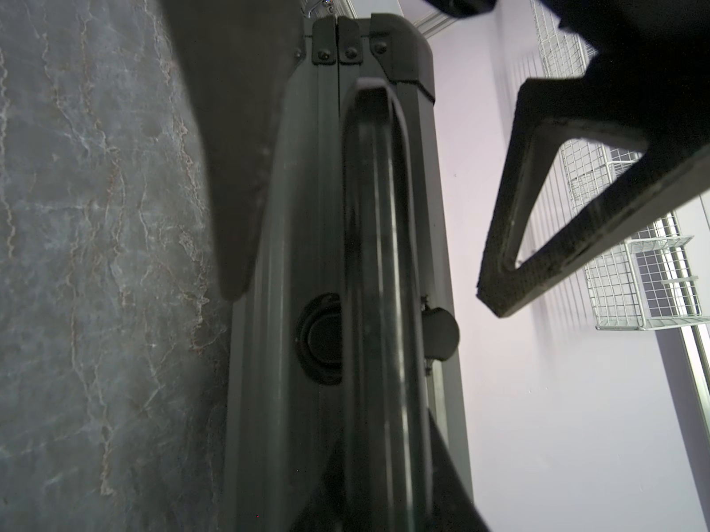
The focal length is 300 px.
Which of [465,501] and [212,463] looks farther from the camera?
[212,463]

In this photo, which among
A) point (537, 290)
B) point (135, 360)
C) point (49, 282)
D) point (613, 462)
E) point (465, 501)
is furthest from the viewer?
point (613, 462)

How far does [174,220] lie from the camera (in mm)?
234

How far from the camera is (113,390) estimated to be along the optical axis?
0.637 feet

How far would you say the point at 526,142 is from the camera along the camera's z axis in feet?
0.285

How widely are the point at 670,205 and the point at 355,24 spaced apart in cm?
16.3

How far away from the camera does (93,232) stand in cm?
19.8

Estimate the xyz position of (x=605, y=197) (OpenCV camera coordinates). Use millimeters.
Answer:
(61, -15, 66)

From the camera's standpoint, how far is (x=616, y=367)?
0.455m

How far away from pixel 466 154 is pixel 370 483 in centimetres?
72.1

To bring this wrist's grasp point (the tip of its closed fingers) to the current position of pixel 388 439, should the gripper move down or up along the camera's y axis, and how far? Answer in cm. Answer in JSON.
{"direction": "up", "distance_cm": 1.9}

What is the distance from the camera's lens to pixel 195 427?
224 mm

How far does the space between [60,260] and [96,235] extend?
0.069 ft

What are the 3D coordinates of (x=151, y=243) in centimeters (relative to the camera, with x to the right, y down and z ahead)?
(-13.8, -1.5, 22.1)

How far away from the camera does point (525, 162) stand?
0.286 feet

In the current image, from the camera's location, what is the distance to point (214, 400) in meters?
0.236

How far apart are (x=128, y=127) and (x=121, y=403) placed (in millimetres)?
168

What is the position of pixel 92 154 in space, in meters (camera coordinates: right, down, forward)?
(-0.163, -0.065, 0.203)

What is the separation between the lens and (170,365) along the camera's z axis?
0.714 ft

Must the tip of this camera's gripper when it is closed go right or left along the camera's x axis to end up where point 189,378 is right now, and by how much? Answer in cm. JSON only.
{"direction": "left", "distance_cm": 12.5}

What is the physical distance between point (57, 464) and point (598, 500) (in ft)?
2.169

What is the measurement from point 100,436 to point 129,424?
0.013m

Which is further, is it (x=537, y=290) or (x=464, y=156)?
(x=464, y=156)

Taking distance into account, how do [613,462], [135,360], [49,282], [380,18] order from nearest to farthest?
[380,18] → [49,282] → [135,360] → [613,462]

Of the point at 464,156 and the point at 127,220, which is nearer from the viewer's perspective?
the point at 127,220

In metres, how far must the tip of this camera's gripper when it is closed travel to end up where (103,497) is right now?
0.187

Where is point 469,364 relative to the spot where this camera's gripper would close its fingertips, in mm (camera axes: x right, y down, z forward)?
(226, 139, 500)
